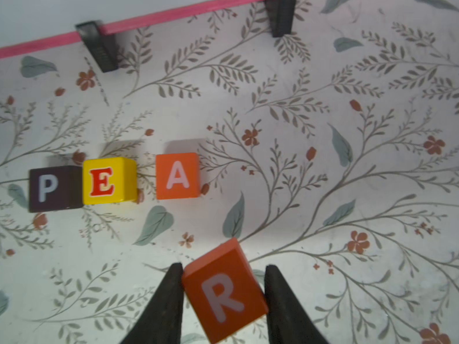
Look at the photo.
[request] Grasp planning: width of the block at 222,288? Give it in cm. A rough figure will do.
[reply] Looks like 3 cm.
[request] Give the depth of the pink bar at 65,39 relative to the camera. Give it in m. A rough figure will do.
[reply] 0.14 m.
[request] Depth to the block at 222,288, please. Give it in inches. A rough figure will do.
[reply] Depth: 4 in.
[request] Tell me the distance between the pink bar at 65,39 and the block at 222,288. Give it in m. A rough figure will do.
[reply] ~0.19 m
